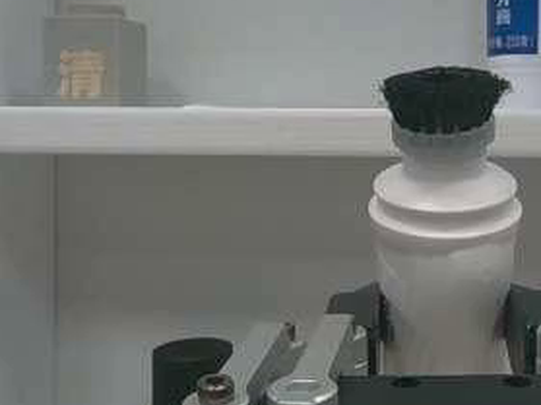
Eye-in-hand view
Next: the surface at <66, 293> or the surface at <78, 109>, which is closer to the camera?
The surface at <78, 109>.

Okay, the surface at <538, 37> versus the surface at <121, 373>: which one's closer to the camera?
The surface at <538, 37>.

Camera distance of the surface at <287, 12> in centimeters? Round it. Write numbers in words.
Thirty-six centimetres.

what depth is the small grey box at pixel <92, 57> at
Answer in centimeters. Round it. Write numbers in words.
Thirty-three centimetres.

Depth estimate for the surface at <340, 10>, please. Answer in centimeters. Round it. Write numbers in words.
Thirty-six centimetres.

